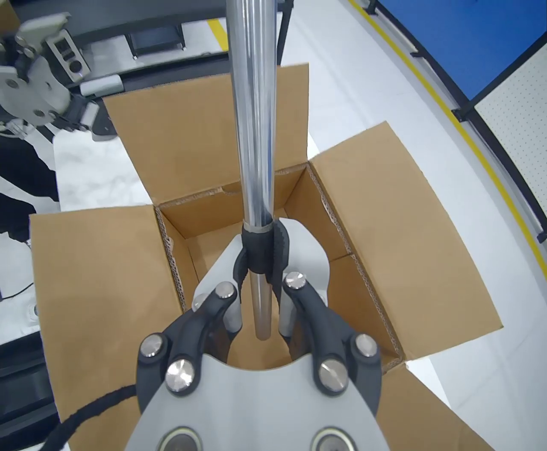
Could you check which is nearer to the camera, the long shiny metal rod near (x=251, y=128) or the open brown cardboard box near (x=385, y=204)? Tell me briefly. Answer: Should be the long shiny metal rod.
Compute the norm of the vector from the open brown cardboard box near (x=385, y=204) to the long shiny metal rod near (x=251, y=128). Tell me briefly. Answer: Straight line: 0.252 m.
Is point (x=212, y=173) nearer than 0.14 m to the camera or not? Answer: No.
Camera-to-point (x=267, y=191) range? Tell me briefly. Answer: Approximately 0.097 m.
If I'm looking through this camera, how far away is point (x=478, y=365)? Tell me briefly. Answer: The camera is 1.041 m from point (x=478, y=365).
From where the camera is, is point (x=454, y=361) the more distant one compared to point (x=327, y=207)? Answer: Yes.
